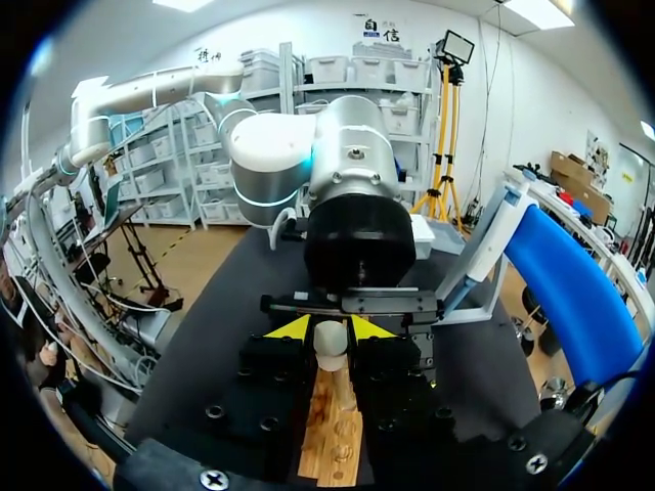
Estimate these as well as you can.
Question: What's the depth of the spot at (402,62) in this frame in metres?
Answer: 1.18

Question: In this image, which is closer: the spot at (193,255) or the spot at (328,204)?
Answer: spot at (328,204)

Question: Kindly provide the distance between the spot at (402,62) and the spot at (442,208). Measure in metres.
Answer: 1.24

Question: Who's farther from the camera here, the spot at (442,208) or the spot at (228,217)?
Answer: spot at (228,217)

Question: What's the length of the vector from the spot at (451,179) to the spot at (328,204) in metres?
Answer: 1.98

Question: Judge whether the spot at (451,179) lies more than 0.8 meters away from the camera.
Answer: yep

